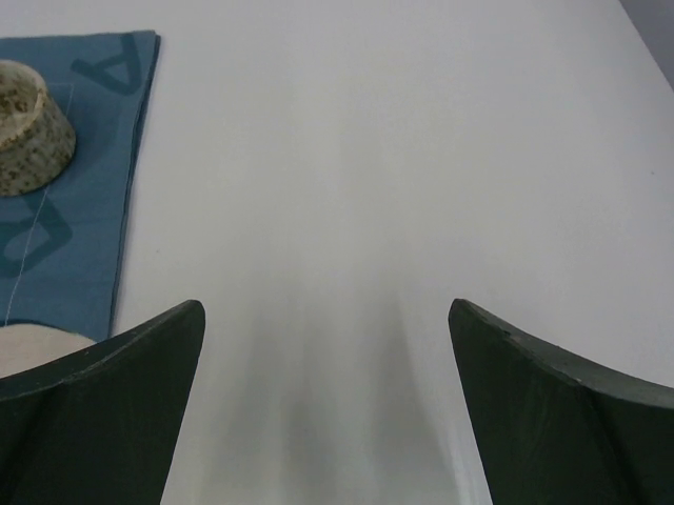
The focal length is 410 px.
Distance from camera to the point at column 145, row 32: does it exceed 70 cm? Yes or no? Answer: No.
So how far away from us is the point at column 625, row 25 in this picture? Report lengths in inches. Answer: Roughly 12.6 in.
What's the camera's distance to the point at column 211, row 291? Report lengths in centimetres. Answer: About 21.1 cm from the camera.
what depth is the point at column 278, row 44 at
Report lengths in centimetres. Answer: Somewhere near 30.0 cm.
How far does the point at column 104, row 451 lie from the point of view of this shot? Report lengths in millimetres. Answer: Its depth is about 85 mm.
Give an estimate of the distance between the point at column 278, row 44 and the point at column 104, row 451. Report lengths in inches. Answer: About 11.4 in apart.
